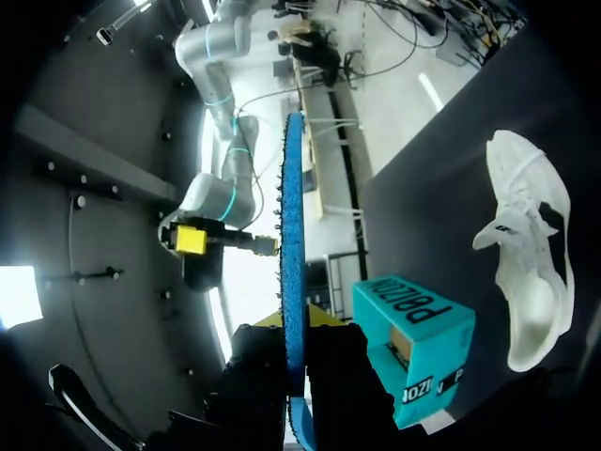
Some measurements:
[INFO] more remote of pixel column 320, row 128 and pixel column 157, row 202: pixel column 320, row 128
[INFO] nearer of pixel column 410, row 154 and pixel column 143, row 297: pixel column 410, row 154
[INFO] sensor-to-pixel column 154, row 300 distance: 2.21 meters
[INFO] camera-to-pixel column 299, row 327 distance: 0.07 meters
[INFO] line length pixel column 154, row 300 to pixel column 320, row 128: 3.87 meters
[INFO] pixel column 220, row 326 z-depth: 2.65 meters
